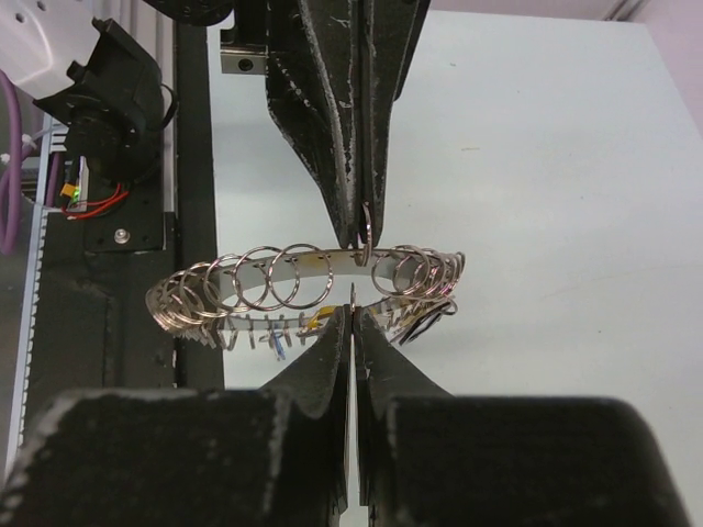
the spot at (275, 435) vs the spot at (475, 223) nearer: the spot at (275, 435)
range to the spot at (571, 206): 534 millimeters
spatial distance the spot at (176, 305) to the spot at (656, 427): 505 millimeters
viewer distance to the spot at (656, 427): 449 millimeters
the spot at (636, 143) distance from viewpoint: 592 millimeters
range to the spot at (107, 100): 321 millimeters
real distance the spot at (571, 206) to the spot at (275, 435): 578 millimeters
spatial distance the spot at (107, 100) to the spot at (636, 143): 641 millimeters
